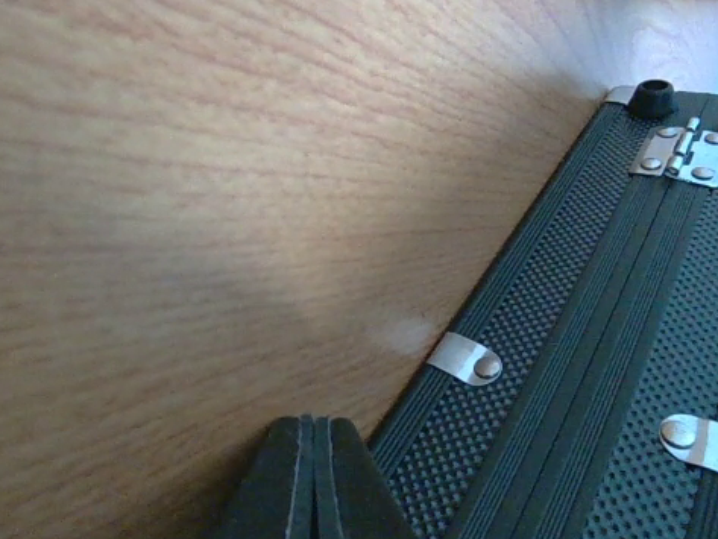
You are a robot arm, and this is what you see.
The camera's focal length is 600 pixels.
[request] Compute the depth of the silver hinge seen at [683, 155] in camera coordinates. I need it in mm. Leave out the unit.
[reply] 170
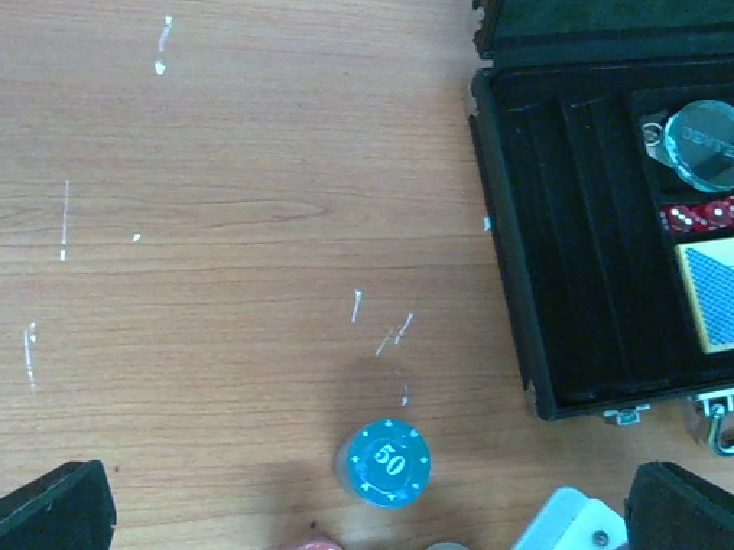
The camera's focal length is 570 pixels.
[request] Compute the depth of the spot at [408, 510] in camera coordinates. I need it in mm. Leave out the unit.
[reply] 299
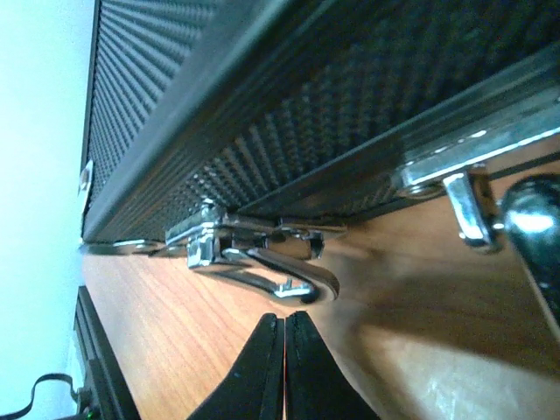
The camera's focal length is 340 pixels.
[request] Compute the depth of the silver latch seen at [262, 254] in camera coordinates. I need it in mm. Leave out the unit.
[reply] 76
